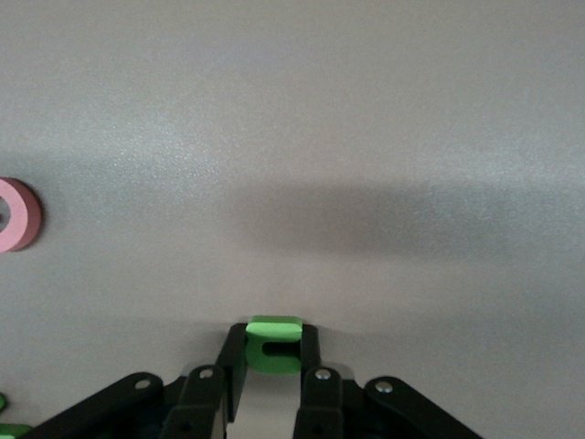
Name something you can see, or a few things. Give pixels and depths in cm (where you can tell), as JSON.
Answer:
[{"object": "pink ring letter", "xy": [15, 215]}, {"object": "small green letter", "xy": [274, 346], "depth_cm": 15.5}]

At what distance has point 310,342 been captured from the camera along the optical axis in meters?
0.143

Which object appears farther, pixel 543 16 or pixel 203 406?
pixel 543 16

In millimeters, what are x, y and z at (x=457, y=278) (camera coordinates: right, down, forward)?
(72, 24, 156)

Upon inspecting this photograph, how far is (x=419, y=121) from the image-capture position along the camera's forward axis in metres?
0.149

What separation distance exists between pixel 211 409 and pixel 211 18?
145 millimetres

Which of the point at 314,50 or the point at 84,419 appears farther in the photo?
the point at 314,50

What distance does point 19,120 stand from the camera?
151mm

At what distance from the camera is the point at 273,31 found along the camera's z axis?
0.479 ft

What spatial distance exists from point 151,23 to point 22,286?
0.129 metres

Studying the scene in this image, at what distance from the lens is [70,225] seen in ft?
0.509

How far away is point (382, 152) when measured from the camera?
15.1 cm

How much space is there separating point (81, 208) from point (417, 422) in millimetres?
152

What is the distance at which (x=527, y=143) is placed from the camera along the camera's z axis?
150mm

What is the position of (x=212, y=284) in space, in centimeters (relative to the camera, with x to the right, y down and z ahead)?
(-3.7, 2.7, 15.7)

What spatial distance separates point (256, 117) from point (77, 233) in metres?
0.094

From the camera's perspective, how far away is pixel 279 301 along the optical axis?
0.157m
